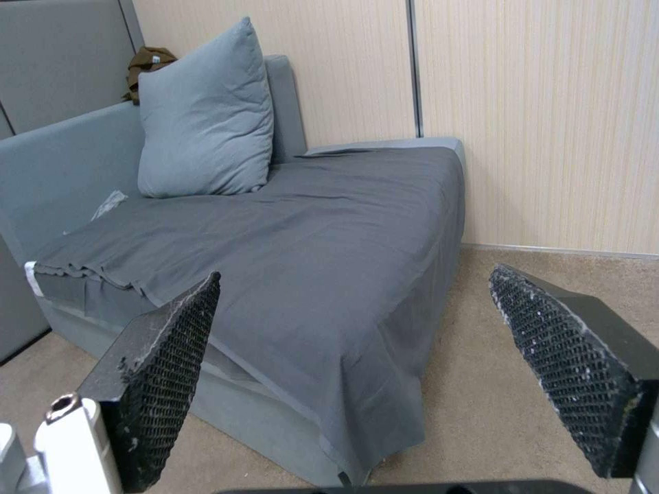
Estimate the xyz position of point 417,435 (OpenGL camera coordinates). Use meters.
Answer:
(0.137, -0.208, -0.508)

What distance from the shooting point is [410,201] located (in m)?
0.732

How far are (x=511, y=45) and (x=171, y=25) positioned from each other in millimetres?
1270

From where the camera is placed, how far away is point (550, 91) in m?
0.854

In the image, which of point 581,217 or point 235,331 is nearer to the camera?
point 235,331

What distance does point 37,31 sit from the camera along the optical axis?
1196 mm

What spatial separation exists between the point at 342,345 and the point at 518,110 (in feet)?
2.544

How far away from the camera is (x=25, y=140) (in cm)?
110.8

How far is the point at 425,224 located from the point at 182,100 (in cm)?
89.1

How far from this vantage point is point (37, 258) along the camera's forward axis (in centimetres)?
100.3

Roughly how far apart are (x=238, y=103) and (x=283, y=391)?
796 mm

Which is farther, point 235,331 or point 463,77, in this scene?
point 463,77

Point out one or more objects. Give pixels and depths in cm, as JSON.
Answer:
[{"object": "grey sofa", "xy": [288, 226], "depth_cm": 75.8}]

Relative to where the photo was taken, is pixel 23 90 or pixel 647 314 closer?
pixel 647 314

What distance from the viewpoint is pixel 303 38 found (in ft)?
3.685

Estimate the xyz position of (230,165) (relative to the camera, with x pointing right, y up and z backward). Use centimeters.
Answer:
(-29.5, 20.1, -102.5)

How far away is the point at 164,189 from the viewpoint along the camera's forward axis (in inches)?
44.69

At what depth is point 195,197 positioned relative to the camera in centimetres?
105.6
